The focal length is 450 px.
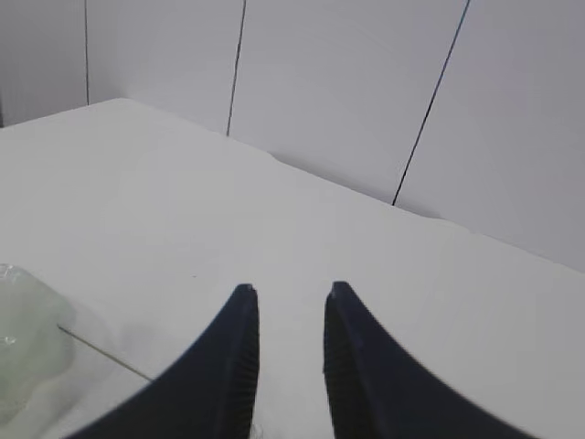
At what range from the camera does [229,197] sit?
793 millimetres

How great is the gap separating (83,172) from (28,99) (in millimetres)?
669

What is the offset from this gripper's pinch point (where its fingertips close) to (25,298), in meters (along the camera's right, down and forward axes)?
(-0.277, 0.075, 0.347)

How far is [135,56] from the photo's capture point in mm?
1023

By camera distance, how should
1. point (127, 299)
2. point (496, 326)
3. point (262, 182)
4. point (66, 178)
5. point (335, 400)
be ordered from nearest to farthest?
point (335, 400) < point (127, 299) < point (496, 326) < point (66, 178) < point (262, 182)

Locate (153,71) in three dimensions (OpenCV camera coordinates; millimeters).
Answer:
(-319, -294, 1020)

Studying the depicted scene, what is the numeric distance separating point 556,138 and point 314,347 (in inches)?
20.46

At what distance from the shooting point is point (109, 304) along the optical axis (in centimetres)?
53.3

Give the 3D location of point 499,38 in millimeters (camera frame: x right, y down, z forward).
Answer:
(319, -253, 703)

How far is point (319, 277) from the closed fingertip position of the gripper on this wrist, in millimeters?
539

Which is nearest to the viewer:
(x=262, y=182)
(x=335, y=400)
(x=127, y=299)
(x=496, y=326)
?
(x=335, y=400)

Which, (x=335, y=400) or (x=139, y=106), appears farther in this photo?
(x=139, y=106)

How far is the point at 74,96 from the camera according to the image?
46.15 inches

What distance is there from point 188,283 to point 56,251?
179 mm

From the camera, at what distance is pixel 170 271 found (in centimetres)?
60.0

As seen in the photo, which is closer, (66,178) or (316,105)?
(66,178)

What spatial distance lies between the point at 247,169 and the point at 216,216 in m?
0.186

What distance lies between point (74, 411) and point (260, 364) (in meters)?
0.186

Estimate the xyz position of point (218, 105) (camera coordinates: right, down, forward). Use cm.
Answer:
(-16.4, -21.0, 98.2)

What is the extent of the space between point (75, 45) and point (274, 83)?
543 mm

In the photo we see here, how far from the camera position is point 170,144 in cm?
92.2

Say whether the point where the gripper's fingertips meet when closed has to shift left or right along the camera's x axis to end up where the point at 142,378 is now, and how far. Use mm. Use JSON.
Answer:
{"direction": "left", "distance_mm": 153}

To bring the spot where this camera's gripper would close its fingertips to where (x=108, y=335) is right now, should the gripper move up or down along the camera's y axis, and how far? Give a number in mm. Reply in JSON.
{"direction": "down", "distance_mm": 121}

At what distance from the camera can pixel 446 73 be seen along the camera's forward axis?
757 millimetres

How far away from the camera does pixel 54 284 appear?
0.541 m

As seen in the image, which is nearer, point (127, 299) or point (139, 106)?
point (127, 299)

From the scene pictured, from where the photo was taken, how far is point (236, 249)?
66.9 cm
